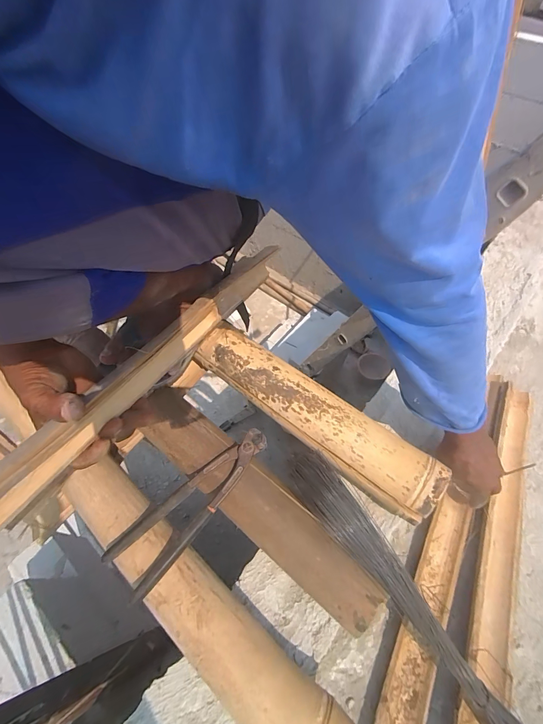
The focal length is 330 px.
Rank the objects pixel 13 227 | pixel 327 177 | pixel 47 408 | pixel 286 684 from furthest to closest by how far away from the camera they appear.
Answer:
pixel 286 684 → pixel 47 408 → pixel 13 227 → pixel 327 177

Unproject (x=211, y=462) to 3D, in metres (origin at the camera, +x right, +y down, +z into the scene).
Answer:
(-0.076, 0.128, 0.420)

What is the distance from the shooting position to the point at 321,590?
1.187 ft

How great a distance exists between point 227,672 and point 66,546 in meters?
0.620

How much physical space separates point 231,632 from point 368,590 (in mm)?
151

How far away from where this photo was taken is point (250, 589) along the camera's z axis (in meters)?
0.418

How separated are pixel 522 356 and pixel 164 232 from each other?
0.728 metres

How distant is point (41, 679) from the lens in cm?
49.0

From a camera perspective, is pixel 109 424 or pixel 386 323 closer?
pixel 386 323

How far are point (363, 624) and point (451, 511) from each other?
9.73 inches

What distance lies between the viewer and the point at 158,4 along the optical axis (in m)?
0.130

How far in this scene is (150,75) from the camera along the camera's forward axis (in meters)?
0.153

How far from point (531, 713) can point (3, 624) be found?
29.66 inches

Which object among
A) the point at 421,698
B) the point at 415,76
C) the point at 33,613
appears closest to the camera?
the point at 415,76

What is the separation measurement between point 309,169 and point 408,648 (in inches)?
21.85

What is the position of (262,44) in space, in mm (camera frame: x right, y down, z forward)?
(-3, -123, 127)

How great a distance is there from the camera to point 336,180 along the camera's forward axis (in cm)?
16.9

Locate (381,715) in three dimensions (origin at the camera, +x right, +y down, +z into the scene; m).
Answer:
(0.128, 0.413, 0.384)

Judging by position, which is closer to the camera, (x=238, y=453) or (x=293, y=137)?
(x=293, y=137)

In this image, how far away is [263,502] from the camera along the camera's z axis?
0.404 metres

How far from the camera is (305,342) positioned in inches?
96.09

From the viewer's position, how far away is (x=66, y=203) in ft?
0.686

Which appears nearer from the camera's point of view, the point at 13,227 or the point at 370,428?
the point at 13,227
